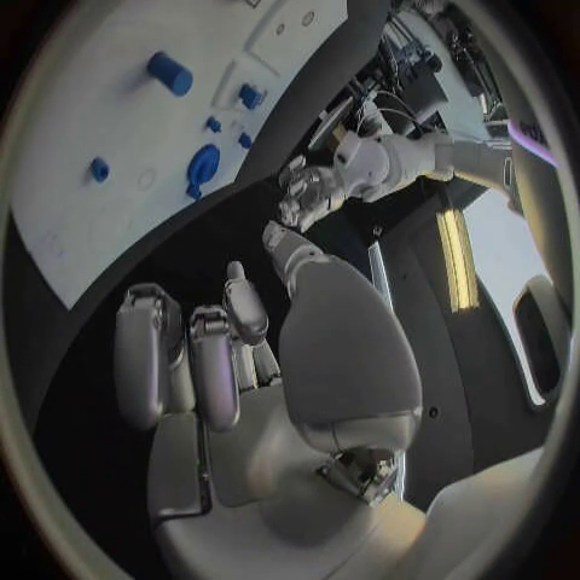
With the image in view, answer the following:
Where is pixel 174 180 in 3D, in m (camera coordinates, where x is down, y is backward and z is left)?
(-0.122, -0.179, 0.155)

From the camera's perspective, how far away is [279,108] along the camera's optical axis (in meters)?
0.262

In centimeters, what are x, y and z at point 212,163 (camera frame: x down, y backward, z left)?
(-15.4, -20.7, 11.2)

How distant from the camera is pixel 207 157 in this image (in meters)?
0.191

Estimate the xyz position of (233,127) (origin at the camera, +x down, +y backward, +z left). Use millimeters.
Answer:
(-208, -205, 82)

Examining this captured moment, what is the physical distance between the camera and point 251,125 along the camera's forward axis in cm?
23.9

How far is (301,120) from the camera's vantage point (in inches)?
15.62

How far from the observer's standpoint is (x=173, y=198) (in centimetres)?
20.3

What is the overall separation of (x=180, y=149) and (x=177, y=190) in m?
0.064

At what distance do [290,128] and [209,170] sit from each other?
32.5 cm

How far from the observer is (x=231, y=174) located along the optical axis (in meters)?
0.330

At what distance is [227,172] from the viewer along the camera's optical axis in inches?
12.03

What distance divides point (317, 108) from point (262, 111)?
31.2cm

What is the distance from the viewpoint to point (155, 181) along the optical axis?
0.475 feet

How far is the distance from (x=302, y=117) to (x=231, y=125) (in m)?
0.320

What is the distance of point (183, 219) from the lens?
0.286 m
